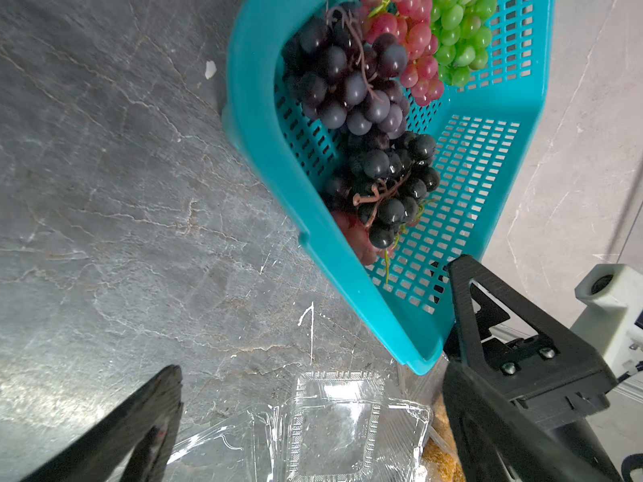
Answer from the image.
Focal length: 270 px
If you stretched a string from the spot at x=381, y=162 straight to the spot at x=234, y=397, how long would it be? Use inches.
8.5 in
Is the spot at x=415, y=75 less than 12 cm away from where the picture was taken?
No
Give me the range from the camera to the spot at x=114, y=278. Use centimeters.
15.0 cm
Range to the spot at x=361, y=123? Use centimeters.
19.2 cm
